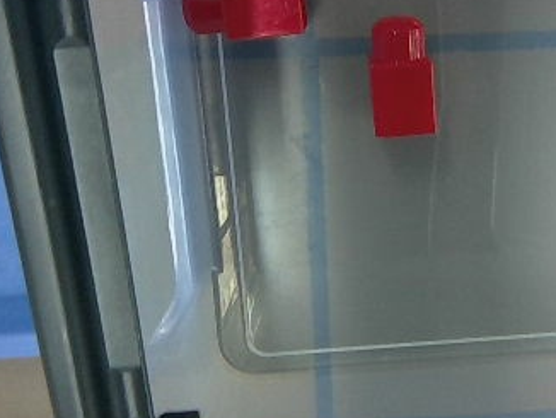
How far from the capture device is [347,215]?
0.44 m

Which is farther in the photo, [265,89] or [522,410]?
[522,410]

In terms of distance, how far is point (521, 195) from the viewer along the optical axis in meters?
0.43

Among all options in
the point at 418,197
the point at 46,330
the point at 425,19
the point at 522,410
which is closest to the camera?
the point at 46,330

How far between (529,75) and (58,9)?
0.848 ft

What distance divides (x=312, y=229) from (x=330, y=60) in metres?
0.10

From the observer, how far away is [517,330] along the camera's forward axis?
18.18 inches

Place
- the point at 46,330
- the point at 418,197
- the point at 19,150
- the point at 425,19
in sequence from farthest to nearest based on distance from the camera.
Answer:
the point at 418,197, the point at 425,19, the point at 46,330, the point at 19,150

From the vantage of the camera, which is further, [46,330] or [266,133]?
[266,133]

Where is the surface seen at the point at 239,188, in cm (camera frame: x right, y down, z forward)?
(-2.1, -1.1, 44.0)

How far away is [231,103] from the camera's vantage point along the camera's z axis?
424mm

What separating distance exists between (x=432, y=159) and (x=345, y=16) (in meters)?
0.09

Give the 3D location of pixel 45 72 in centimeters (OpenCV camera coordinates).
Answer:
(-7.1, -4.2, 25.0)

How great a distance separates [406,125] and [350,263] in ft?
0.34

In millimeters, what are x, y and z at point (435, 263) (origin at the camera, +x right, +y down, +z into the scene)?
(90, 32, 450)

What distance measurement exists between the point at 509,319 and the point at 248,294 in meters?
0.15

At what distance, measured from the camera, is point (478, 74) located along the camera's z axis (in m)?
0.41

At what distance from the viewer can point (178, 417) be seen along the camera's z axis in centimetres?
14.9

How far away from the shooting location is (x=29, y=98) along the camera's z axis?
0.25 m

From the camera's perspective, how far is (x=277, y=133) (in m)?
0.43

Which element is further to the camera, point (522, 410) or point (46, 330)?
point (522, 410)

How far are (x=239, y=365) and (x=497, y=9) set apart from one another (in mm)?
252

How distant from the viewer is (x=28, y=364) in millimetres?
488
